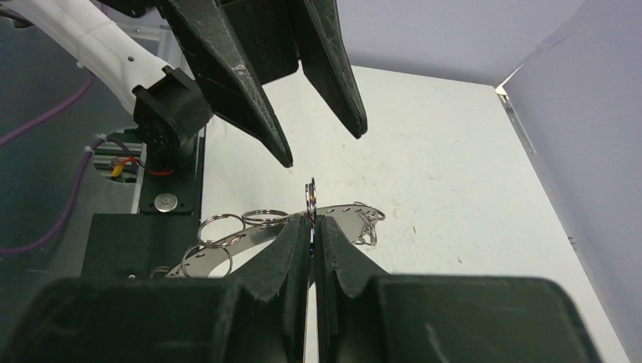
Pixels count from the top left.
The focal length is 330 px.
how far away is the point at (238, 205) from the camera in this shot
The camera is 495 millimeters from the point at (238, 205).
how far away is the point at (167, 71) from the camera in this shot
The camera is 392 millimeters from the point at (167, 71).
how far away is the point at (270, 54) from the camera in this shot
The camera is 191 millimeters from the point at (270, 54).
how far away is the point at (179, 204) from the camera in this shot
The camera is 462 millimeters from the point at (179, 204).
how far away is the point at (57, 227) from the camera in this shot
The camera is 410 millimeters from the point at (57, 227).
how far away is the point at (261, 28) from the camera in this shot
The camera is 180 millimeters from the point at (261, 28).
